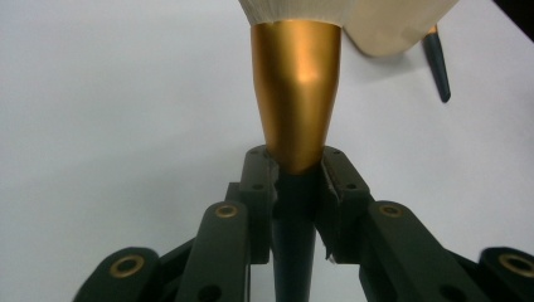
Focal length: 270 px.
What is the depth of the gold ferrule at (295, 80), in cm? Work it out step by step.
Actual size ≈ 4.6 cm
Edges: (295, 20), (295, 174)
Size in pixels = 174 - 20 = 154 px
Distance from the camera = focal length · actual size / size in pixels = 270 · 4.6 / 154 = 8.1 cm
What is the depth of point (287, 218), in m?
0.095
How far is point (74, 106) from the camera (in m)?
0.170
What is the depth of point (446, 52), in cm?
33.5
